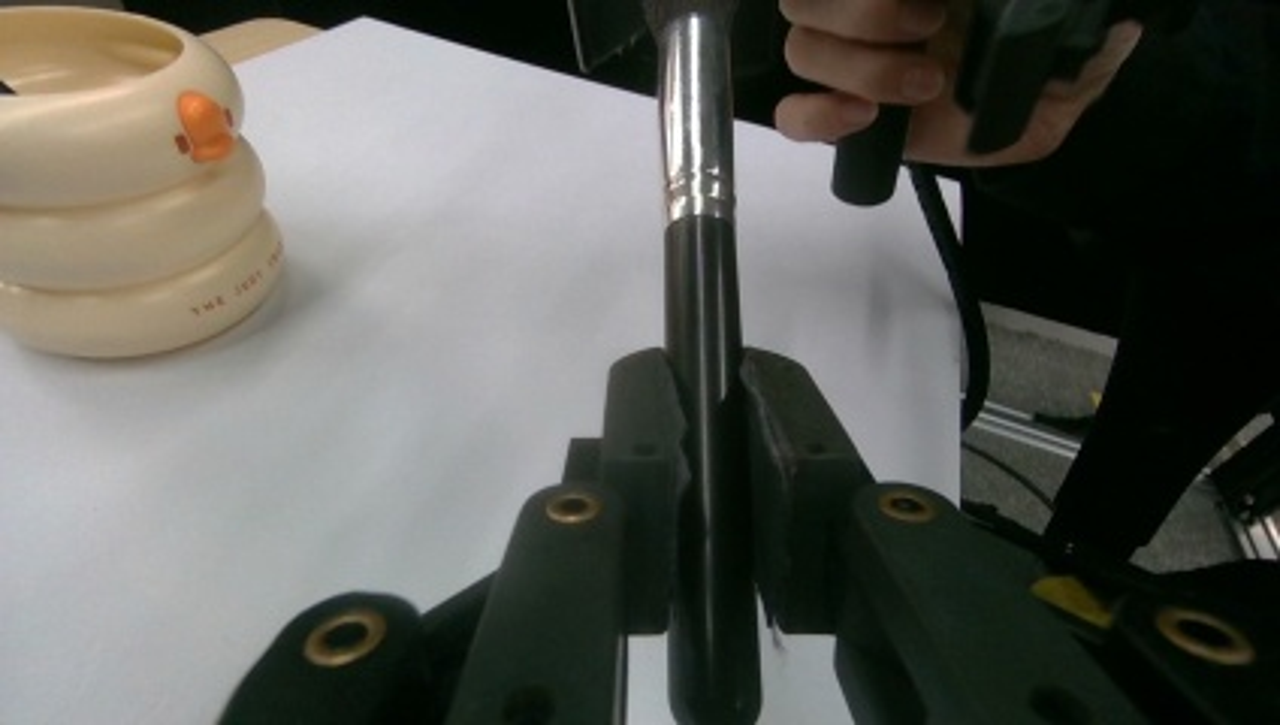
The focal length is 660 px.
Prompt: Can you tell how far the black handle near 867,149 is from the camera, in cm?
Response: approximately 23.9 cm

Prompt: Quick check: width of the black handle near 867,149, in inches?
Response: approximately 1.0 in

